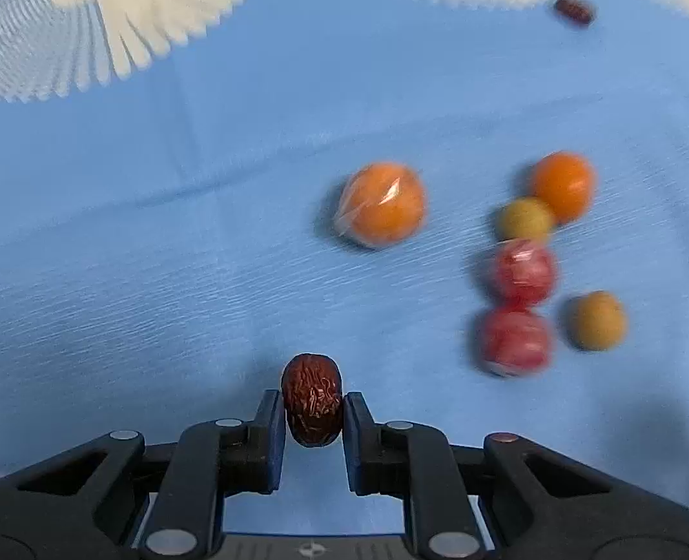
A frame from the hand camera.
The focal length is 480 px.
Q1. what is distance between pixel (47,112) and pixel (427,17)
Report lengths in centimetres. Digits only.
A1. 26.2

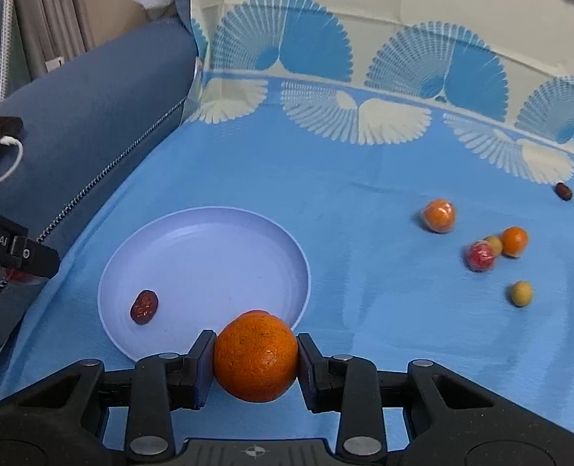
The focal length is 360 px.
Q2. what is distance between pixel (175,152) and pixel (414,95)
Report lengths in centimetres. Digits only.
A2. 43.1

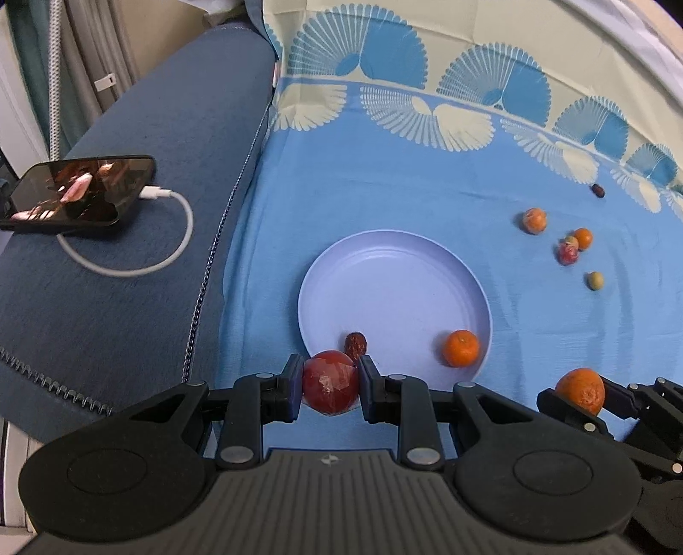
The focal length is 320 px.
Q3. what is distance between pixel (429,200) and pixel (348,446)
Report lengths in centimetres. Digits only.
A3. 33.2

